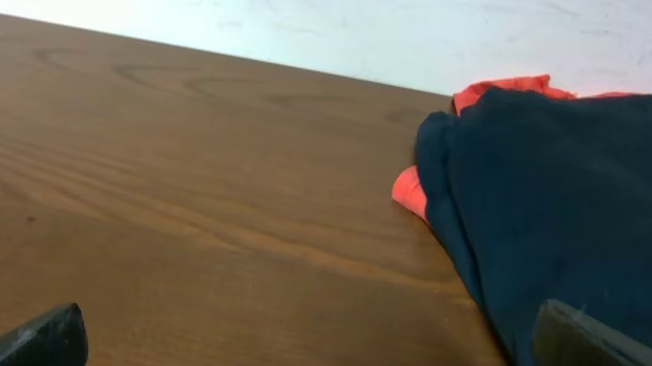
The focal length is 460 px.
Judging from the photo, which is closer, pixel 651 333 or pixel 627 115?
pixel 651 333

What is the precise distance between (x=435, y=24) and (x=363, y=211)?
0.938ft

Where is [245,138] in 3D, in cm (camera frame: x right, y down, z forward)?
(-7.8, -4.3, 43.7)

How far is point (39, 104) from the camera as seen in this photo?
0.441 m

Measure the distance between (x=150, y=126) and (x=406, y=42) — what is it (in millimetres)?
316

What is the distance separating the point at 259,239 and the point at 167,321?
89mm

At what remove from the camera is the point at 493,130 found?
15.14 inches

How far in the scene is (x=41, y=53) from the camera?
21.00 inches

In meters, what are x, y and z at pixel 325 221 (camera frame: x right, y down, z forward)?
(-0.001, 0.030, 0.355)

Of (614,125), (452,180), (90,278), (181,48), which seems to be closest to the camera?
(90,278)

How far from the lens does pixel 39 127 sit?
1.334ft

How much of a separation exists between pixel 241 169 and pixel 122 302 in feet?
0.521

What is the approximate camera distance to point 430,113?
0.493 metres

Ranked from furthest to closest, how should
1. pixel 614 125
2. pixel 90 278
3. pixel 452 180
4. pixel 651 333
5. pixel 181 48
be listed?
1. pixel 181 48
2. pixel 614 125
3. pixel 452 180
4. pixel 90 278
5. pixel 651 333

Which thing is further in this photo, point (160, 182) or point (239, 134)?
point (239, 134)

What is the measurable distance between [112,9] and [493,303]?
1.948ft

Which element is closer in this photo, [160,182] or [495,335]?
[495,335]

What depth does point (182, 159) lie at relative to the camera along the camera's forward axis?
0.396 meters

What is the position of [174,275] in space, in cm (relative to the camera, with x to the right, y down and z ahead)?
(-9.9, 6.1, 29.2)

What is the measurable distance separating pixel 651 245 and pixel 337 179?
22.7 centimetres

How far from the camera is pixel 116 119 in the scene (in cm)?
43.5

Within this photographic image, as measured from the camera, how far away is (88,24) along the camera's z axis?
619mm

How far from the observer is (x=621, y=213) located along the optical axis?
31.3cm
